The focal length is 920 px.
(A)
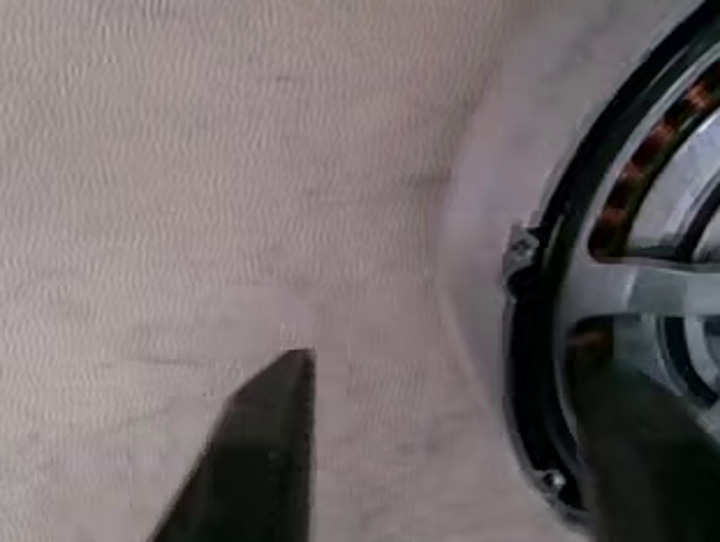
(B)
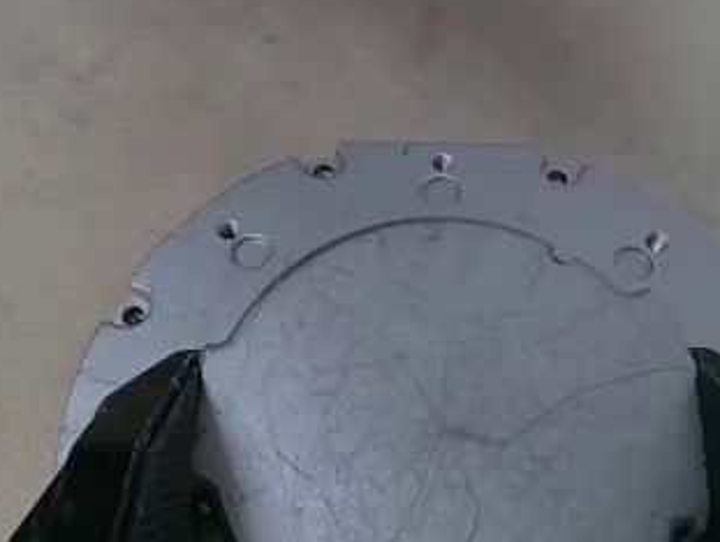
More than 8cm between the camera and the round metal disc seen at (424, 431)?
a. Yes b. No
a.
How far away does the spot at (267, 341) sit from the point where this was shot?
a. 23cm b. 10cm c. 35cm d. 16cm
b.
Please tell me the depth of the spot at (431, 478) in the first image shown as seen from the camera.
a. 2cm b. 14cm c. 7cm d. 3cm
b.
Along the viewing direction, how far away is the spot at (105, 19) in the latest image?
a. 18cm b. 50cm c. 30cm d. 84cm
a.
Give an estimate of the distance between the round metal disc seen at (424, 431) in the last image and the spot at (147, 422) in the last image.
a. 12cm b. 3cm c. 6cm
b.
